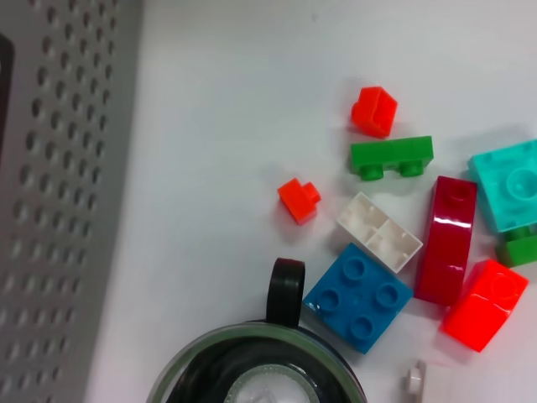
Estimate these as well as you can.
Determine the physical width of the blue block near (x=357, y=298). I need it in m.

0.030 metres

